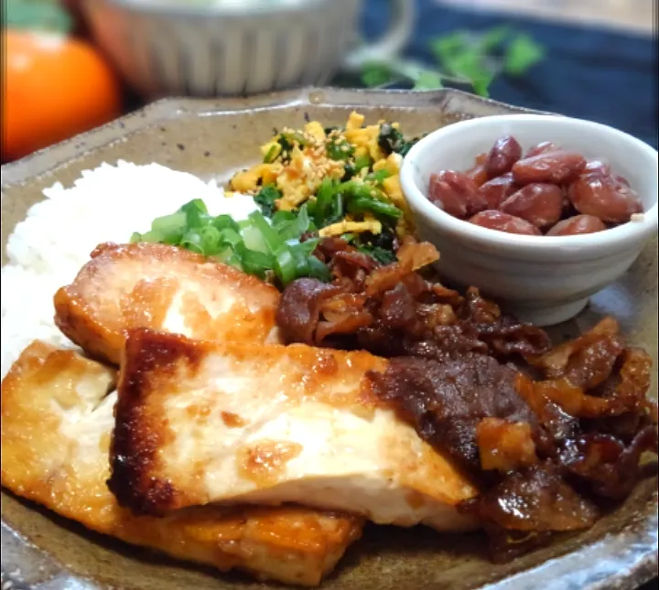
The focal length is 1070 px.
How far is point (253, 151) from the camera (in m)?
0.390
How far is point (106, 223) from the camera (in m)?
0.399
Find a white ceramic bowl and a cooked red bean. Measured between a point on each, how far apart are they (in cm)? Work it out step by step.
White ceramic bowl: at (523, 257), depth ≈ 33.6 cm
Cooked red bean: at (548, 167), depth ≈ 31.7 cm
Difference in the image plane ≈ 2.6 cm
Depth difference = 33.6 − 31.7 = 1.9 cm
Straight-line distance = √(difference in the image plane² + depth difference²) = √(2.6² + 1.9²) = 3.2 cm
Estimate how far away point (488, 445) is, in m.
0.335
